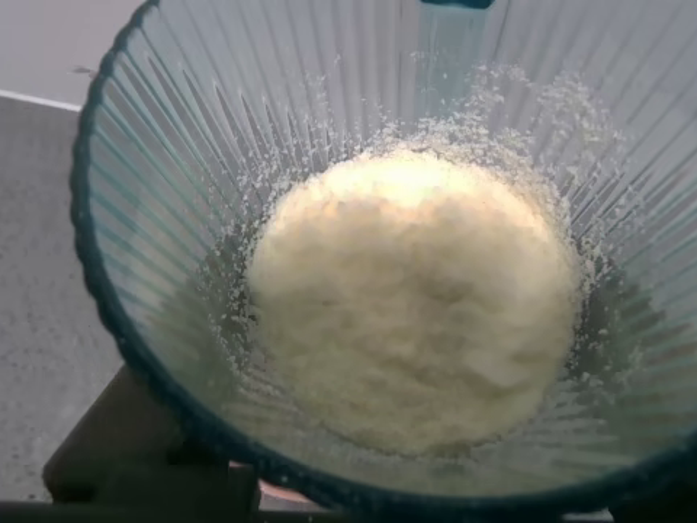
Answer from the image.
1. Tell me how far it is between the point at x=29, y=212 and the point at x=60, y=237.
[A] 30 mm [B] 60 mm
[A]
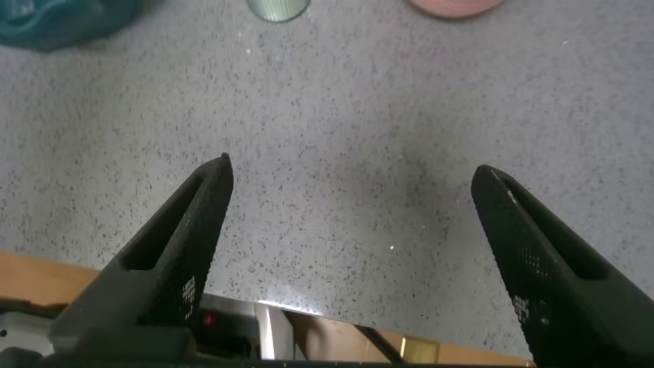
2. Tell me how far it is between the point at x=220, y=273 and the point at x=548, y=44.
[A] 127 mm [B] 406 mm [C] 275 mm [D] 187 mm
[B]
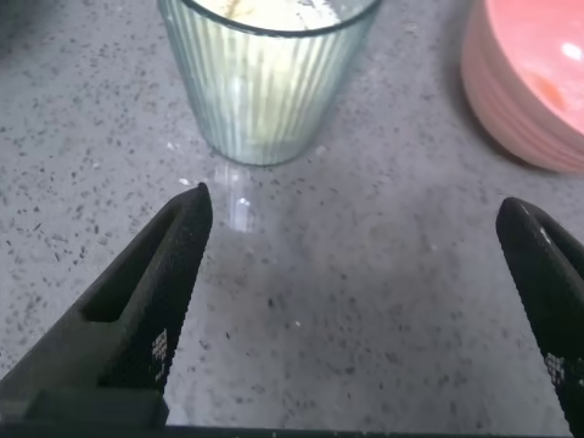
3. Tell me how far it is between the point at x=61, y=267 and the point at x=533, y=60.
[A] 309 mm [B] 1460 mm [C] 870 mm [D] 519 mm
[A]
